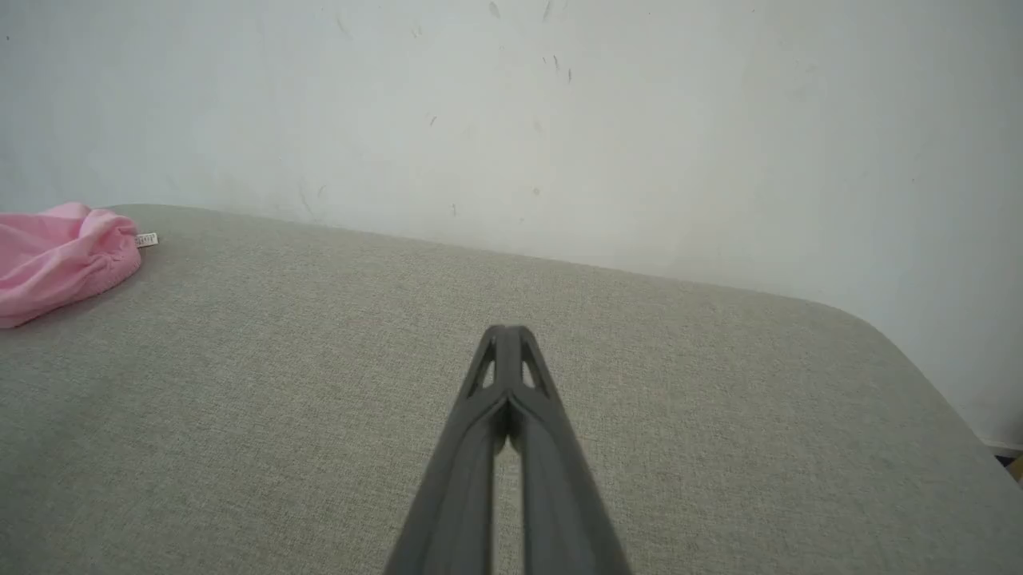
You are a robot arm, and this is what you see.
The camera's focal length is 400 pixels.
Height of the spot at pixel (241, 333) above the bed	0.0 centimeters
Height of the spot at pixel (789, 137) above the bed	14.9 centimeters
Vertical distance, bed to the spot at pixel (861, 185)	10.9 centimeters
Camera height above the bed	22.4 centimeters
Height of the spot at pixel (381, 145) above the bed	5.8 centimeters
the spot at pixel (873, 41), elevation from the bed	25.8 centimeters
